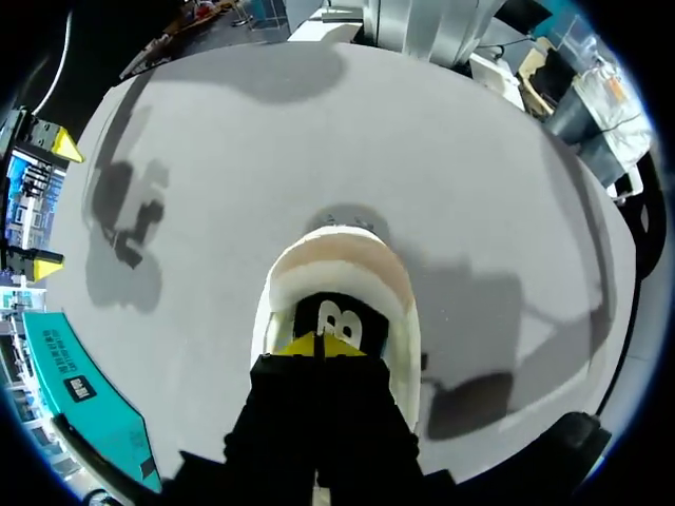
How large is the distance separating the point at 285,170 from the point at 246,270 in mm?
95

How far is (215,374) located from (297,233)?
0.16m

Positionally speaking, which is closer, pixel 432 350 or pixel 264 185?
pixel 432 350

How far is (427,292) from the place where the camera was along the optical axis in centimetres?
17.0

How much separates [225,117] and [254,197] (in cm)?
11.9

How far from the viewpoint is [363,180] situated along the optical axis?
182 millimetres

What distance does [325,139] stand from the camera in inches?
7.44

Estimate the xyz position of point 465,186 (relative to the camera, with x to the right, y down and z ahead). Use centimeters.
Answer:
(12.7, -6.2, 17.5)

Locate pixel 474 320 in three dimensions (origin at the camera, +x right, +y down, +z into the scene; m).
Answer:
(0.129, 0.062, 0.164)

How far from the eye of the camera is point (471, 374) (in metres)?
0.16

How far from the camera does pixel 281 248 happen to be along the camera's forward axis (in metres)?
0.18

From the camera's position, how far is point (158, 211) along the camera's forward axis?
196 mm

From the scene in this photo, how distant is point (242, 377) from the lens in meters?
0.17

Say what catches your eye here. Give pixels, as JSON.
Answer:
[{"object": "black-marked insole", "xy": [340, 314]}]

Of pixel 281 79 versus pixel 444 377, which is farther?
pixel 281 79

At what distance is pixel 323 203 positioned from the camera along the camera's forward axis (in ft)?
0.60

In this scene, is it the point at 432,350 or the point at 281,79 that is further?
the point at 281,79

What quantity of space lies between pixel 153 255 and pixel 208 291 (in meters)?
0.09
